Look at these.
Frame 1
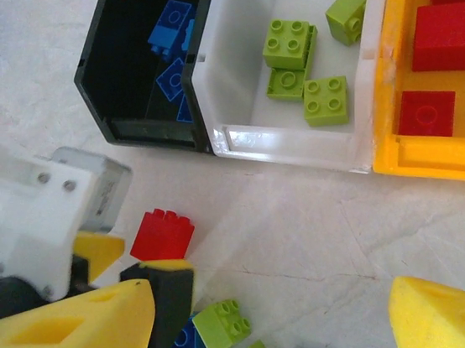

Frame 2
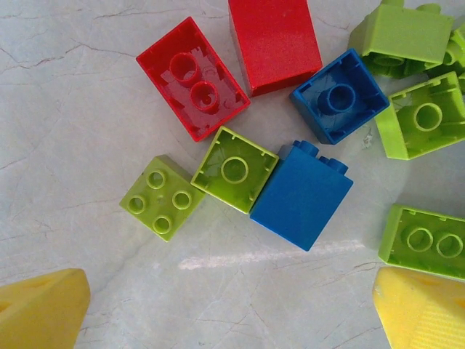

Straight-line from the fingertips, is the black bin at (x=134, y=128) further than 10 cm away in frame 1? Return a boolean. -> True
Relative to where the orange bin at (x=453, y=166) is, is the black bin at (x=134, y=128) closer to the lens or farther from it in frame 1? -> Farther
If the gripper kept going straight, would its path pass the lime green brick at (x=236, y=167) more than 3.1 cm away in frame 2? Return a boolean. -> False
